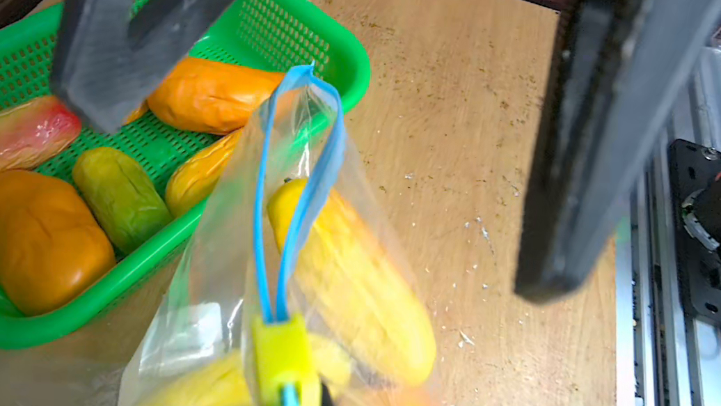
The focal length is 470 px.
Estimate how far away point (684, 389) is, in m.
0.380
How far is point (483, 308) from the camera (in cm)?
40.8
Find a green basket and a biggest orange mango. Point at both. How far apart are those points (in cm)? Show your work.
Green basket: pixel (270, 33), depth ≈ 51.1 cm
Biggest orange mango: pixel (209, 96), depth ≈ 42.1 cm
Gap in the image plane ≈ 8.8 cm
Depth gap = 51.1 - 42.1 = 9.0 cm
Straight-line distance = √(gap in the image plane² + depth gap²) = √(8.8² + 9.0²) = 12.6 cm
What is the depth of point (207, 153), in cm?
39.8
